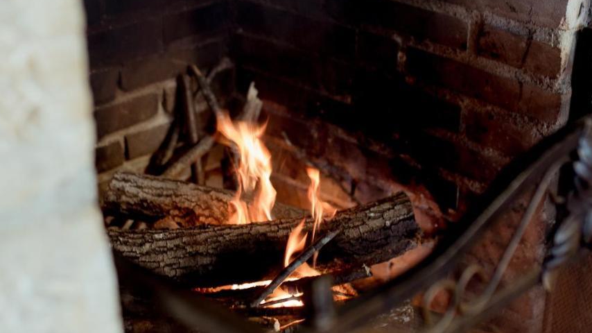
### Taking depth into account, what's the distance between the burning log at <266, 243> and the leaf-shaped iron ornament at <581, 202> in inches? Reply in plain English.
It comes to 17.0 in.

### Length of the burning log at <266, 243> in inches? Reply in plain English.
Best guess, 13.1 in.

### Which would the camera see as farther away: the burning log at <266, 243> or the wrought iron frame at <447, 270>? Reply in plain English.
Farther: the burning log

